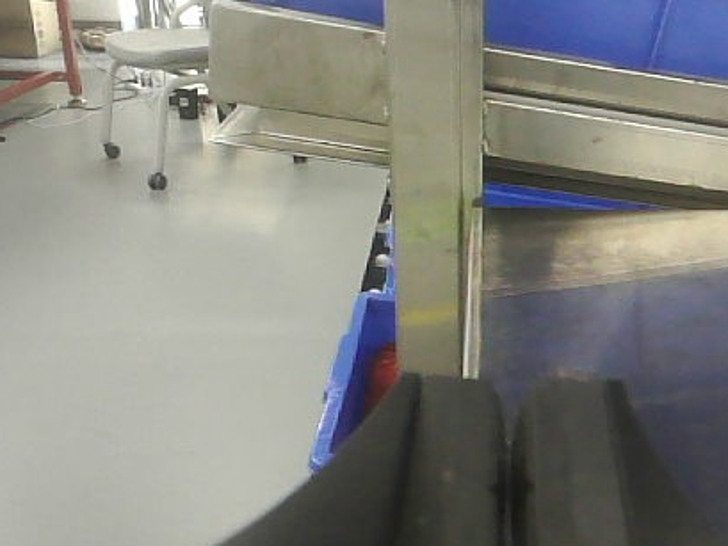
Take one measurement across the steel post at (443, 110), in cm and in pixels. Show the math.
True size ≈ 6.2 cm
Edge pixels: (390, 110), (483, 110)
Apparent size = 483 − 390 = 93 px
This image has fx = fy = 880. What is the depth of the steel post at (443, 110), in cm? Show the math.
Depth = focal length × true size ÷ apparent size = 880 × 6.2 ÷ 93 = 58.7 cm
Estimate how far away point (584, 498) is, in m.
0.087
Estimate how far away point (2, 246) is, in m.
2.290
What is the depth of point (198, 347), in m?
1.870
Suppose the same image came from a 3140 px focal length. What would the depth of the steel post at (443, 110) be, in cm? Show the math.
Depth = focal length × true size ÷ apparent size = 3140 × 6.2 ÷ 93 = 209.3 cm
